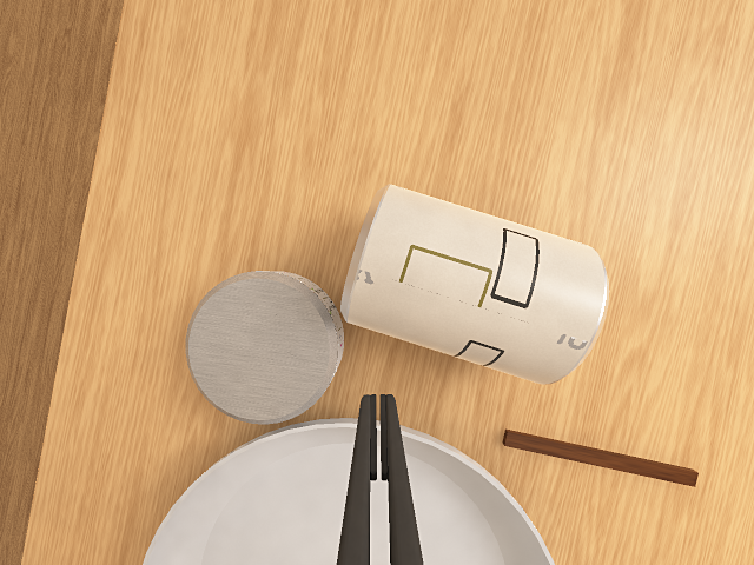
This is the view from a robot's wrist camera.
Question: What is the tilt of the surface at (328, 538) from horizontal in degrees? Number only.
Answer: 0

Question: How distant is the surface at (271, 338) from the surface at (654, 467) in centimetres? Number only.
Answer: 24

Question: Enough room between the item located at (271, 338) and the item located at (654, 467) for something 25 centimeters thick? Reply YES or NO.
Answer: NO

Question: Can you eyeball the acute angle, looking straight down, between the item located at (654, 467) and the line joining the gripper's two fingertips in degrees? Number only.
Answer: 12

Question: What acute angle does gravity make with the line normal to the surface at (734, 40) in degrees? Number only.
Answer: 0

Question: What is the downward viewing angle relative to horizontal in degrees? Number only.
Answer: 88

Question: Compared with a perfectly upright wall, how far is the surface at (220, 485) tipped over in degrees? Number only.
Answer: 57

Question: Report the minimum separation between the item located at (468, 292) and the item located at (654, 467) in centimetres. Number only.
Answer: 5

